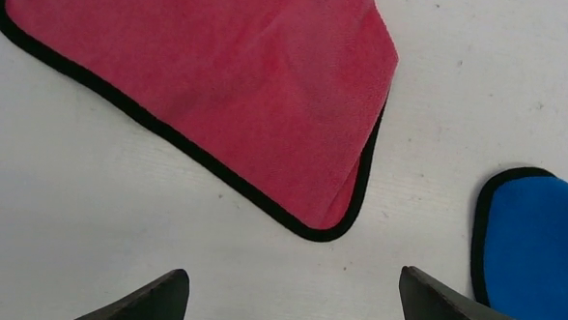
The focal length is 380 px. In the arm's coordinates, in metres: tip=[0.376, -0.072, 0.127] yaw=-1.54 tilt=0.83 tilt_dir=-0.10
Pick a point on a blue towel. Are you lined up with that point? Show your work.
Blue towel: at (544, 261)
Where the gripper would land if it went straight down: (277, 242)
Offset right in the picture ≈ 0.211 m
Offset up in the picture ≈ -0.018 m
Picture right, in the arm's axes = (cos(yaw), sin(yaw)) = (cos(-1.54), sin(-1.54)) = (0.031, -1.000)
Picture up, in the arm's axes = (-sin(yaw), cos(yaw)) = (1.000, 0.031)
Move = offset right · picture right + offset up · picture up = 0.211 · (0.031, -1.000) + (-0.018) · (1.000, 0.031) = (-0.011, -0.212) m
New position = tip + move = (0.376, -0.072) + (-0.011, -0.212) = (0.365, -0.284) m
Length of the move = √((-0.011)² + (-0.212)²) = 0.212 m
Lined up (within 0.02 m)? 0.212 ≥ 0.02, so no
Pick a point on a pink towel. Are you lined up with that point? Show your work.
Pink towel: at (261, 72)
Where the gripper would land if it went straight down: (277, 242)
Offset right in the picture ≈ -0.011 m
Offset up in the picture ≈ 0.115 m
Picture right, in the arm's axes = (cos(yaw), sin(yaw)) = (cos(-1.54), sin(-1.54)) = (0.031, -1.000)
Picture up, in the arm's axes = (-sin(yaw), cos(yaw)) = (1.000, 0.031)
Move = offset right · picture right + offset up · picture up = -0.011 · (0.031, -1.000) + 0.115 · (1.000, 0.031) = (0.115, 0.015) m
New position = tip + move = (0.376, -0.072) + (0.115, 0.015) = (0.491, -0.057) m
Length of the move = √(0.115² + 0.015²) = 0.116 m
Lined up (within 0.02 m)? 0.116 ≥ 0.02, so no
